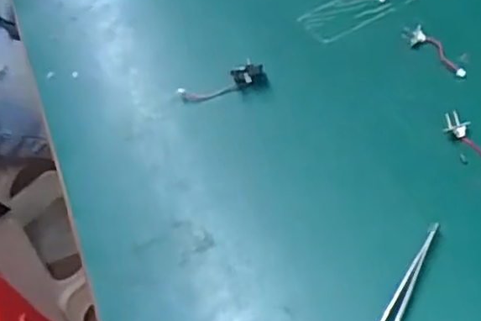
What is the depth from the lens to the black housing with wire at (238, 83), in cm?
46.3
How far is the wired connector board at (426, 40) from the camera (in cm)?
44.6
